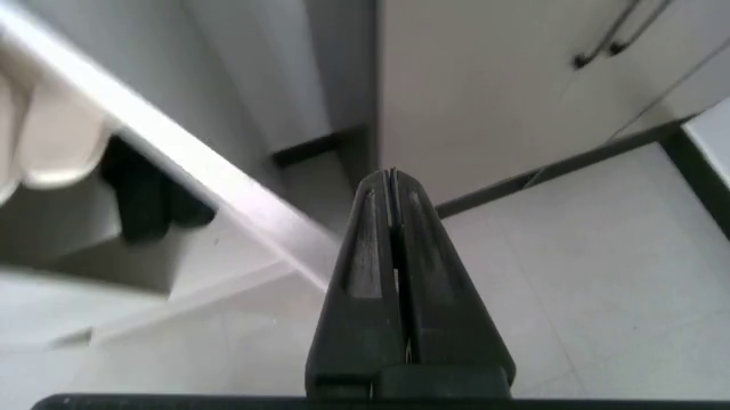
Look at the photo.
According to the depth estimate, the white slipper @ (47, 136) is 36.0 cm from the camera.
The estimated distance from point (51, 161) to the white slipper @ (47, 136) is 2.8 cm.
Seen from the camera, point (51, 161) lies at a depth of 35.2 cm.
